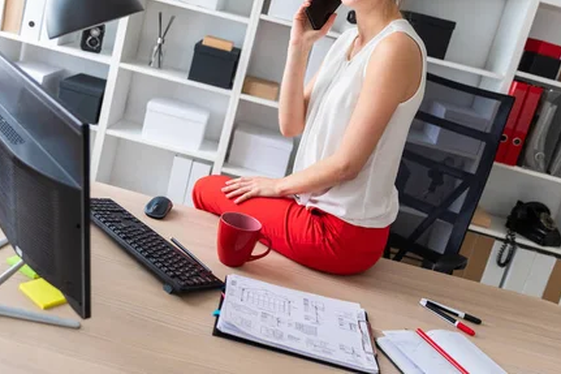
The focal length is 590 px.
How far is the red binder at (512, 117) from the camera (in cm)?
262.6
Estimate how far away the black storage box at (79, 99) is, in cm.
273.4
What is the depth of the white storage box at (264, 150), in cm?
277.3
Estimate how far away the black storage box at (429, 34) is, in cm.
262.5
